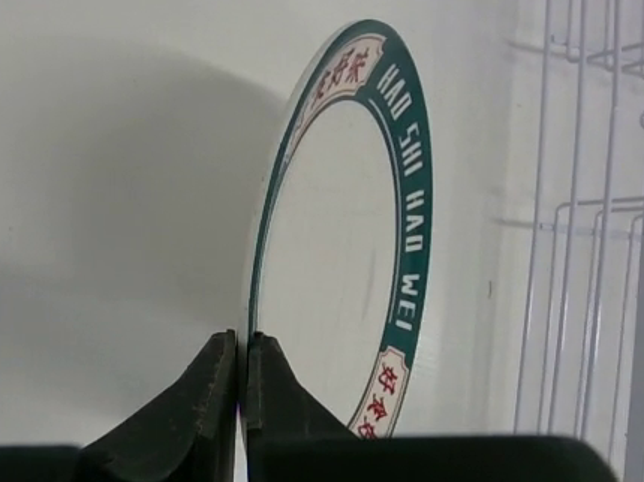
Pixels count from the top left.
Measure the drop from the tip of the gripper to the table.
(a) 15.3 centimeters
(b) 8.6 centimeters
(a)
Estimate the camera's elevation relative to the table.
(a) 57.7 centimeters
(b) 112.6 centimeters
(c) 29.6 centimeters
(c)
